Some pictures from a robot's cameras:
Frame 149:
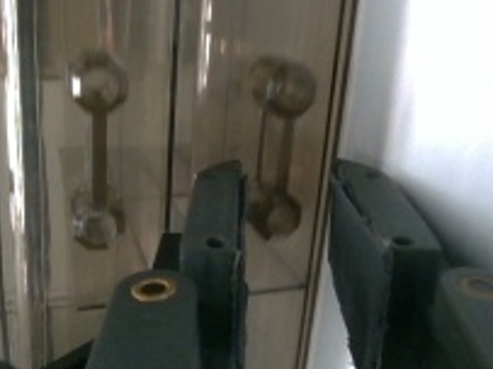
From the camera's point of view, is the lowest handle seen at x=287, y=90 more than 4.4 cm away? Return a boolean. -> true
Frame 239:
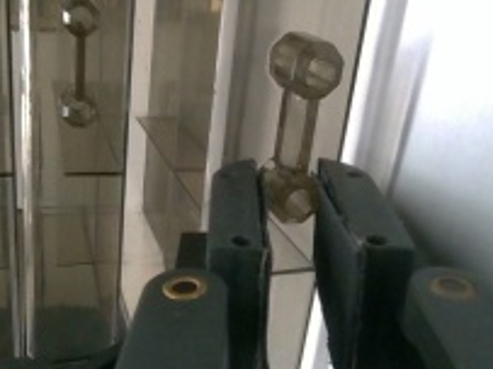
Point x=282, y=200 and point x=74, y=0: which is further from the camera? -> point x=74, y=0
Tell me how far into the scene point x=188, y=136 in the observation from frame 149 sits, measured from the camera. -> around 8.8 cm
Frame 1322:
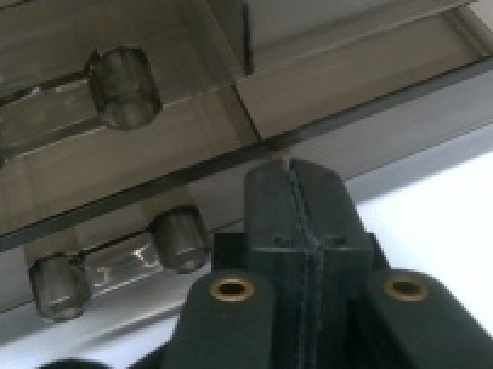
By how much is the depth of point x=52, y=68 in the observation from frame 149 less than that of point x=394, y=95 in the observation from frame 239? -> 2.8 cm
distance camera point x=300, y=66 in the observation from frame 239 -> around 8.6 cm
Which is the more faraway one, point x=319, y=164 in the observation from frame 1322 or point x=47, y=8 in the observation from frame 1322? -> point x=319, y=164 in the observation from frame 1322
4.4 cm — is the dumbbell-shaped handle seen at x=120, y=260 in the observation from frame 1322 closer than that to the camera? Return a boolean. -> false
